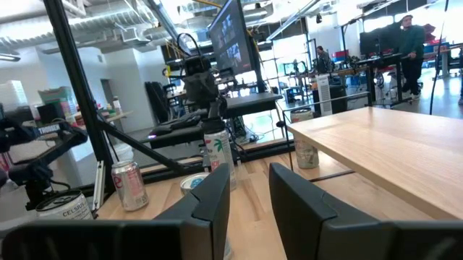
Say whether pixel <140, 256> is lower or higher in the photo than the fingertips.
In the photo, pixel <140, 256> appears lower than the fingertips.
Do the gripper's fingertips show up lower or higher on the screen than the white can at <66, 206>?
The gripper's fingertips are higher in the frame.
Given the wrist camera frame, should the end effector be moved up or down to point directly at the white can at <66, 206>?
It's down.
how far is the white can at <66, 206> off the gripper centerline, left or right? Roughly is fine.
It comes to 23 centimetres left.
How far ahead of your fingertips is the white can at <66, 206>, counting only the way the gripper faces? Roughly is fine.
16 centimetres ahead.
